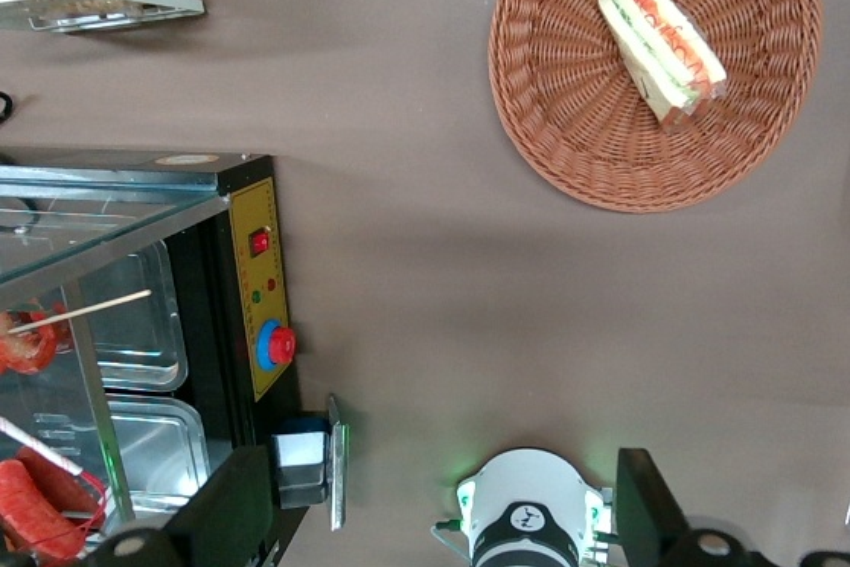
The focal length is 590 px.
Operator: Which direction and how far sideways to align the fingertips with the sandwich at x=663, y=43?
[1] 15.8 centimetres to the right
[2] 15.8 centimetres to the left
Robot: [1]
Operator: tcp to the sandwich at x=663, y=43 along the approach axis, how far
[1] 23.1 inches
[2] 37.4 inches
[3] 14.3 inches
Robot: [3]
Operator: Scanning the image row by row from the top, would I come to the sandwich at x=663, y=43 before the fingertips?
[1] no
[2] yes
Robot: [2]
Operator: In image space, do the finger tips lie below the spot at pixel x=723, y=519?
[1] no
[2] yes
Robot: [1]
